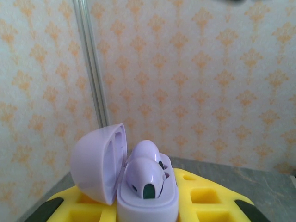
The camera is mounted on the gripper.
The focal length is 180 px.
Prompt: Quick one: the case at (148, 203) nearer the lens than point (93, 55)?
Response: yes

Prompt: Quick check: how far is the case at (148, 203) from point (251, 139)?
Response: The case at (148, 203) and point (251, 139) are 0.675 metres apart.

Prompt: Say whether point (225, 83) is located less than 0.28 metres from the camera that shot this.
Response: no

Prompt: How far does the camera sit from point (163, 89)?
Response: Point (163, 89) lies at roughly 0.662 metres from the camera.

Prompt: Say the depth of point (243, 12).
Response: Measured from the camera, point (243, 12) is 0.495 metres away.

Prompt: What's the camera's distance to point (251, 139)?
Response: In camera coordinates, point (251, 139) has a depth of 0.618 metres.

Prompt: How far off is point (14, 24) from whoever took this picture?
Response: Point (14, 24) is at a depth of 0.455 metres.

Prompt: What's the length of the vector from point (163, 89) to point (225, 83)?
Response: Measured point to point, point (163, 89) and point (225, 83) are 0.206 metres apart.

